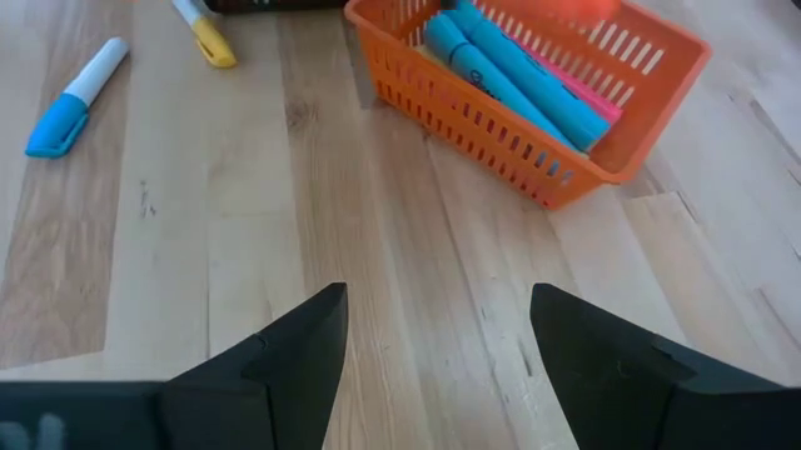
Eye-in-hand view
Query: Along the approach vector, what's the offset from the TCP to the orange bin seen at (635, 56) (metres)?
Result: That'd be 0.144 m.
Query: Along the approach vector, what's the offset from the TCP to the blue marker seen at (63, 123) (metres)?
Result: That'd be 0.119 m.
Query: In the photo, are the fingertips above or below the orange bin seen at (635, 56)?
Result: The fingertips appear below the orange bin seen at (635, 56) in the photo.
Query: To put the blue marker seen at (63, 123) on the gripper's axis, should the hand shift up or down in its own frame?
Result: Move the gripper up.
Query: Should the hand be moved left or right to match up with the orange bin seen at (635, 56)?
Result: Should be right.
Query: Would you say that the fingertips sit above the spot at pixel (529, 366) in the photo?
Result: Yes.
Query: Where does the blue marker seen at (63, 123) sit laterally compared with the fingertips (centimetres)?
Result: 18.8 cm to the left, approximately.
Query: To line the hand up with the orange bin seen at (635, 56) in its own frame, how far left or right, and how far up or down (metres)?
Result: Move the gripper 0.117 m to the right and 0.066 m up.
